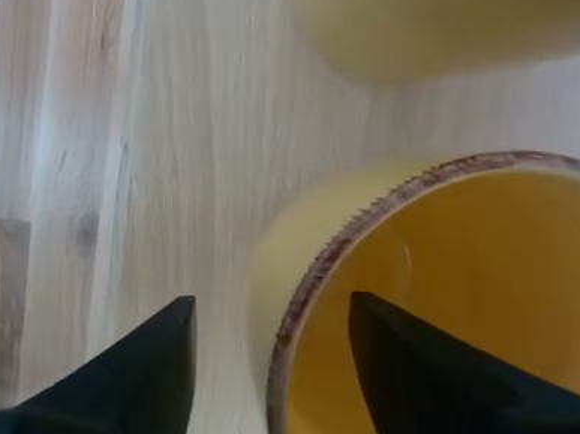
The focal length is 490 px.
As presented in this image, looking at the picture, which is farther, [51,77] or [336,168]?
[51,77]

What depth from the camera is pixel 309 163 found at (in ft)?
0.617

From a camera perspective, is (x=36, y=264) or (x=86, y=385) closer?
(x=86, y=385)

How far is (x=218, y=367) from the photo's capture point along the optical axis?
189mm

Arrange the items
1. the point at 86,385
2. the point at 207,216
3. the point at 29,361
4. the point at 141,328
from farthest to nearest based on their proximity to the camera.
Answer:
the point at 29,361, the point at 207,216, the point at 141,328, the point at 86,385

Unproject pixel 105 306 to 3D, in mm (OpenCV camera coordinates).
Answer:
(-127, 61, 319)

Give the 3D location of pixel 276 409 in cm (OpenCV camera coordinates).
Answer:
(-0.3, 3.4, 8.5)

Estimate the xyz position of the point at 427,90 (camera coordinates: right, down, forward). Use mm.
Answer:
(51, -48, 193)

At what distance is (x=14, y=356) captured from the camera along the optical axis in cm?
30.9

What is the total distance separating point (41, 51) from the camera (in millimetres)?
294

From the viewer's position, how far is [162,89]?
0.175 metres

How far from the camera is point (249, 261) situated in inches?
7.37

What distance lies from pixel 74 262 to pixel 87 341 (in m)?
0.057

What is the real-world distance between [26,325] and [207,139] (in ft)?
0.730

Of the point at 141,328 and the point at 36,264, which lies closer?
the point at 141,328

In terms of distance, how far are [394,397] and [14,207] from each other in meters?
0.295

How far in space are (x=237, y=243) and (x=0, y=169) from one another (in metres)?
0.205

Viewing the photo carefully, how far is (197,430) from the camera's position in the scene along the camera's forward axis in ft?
0.622

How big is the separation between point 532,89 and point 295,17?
0.095 meters

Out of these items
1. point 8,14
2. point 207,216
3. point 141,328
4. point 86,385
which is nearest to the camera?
point 86,385

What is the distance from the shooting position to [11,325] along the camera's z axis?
12.08 inches

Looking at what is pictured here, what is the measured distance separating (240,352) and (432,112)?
0.119 metres

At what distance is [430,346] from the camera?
0.264 feet
